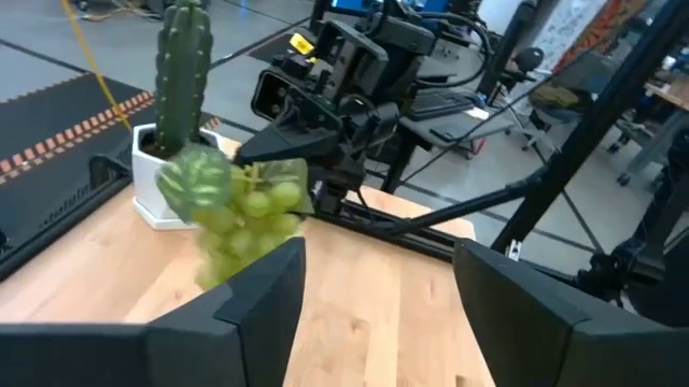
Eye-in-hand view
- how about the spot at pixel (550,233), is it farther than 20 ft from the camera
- Nope
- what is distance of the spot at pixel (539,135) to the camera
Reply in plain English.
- Looking through the camera, the spot at pixel (539,135) is about 13 ft away.
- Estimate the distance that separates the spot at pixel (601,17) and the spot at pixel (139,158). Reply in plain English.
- Between the spot at pixel (601,17) and the spot at pixel (139,158), the distance is 17 ft.
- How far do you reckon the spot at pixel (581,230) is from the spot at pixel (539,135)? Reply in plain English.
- The distance from the spot at pixel (581,230) to the spot at pixel (539,135) is 5 ft.
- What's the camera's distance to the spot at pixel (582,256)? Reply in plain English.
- The depth of the spot at pixel (582,256) is 8 ft.
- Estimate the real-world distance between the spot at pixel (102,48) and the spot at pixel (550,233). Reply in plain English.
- The distance separating the spot at pixel (102,48) and the spot at pixel (550,233) is roughly 13 ft.
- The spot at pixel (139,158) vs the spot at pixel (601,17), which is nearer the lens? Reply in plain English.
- Of the spot at pixel (601,17) and the spot at pixel (139,158), the one nearer the lens is the spot at pixel (139,158).
